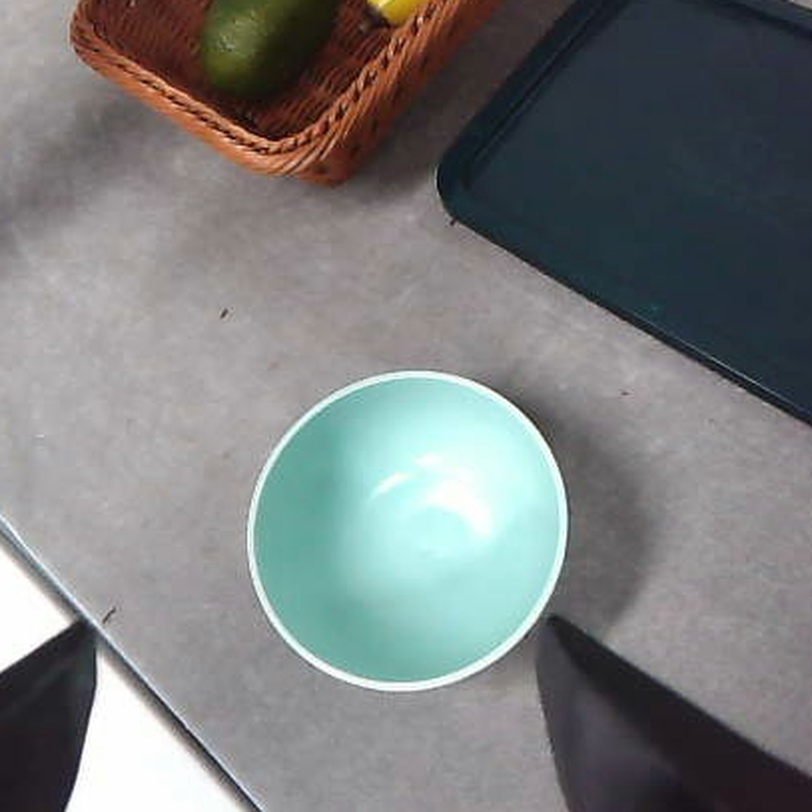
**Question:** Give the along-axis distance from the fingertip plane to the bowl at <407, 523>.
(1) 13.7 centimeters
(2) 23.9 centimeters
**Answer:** (2)

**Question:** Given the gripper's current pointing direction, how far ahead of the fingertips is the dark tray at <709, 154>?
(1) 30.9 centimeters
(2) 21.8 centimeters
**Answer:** (1)

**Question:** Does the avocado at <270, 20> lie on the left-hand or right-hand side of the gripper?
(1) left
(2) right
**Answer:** (1)

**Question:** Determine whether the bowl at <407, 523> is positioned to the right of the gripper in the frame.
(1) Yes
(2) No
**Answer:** (1)

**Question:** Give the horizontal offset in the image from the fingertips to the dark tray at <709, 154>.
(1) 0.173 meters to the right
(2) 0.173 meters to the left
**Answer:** (1)

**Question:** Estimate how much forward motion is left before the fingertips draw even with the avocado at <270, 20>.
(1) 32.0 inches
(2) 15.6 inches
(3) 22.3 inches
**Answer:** (2)

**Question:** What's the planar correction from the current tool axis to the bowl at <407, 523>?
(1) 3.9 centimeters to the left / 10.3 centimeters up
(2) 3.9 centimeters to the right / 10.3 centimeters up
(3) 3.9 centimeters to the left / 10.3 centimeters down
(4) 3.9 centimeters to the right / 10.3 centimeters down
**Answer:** (4)

